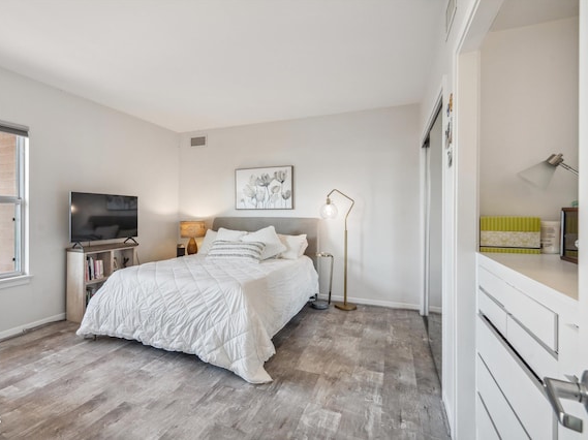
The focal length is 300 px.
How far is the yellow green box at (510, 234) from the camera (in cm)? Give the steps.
Edge pixels: (479, 233), (541, 235)
Physical span ≈ 29.1 cm
Span in pixels = sqrt((541 - 479)^2 + (235 - 233)^2) = 62 px
Distance from the camera = focal length * physical span / span in pixels = 300 * 29.1 / 62 = 140.8 cm
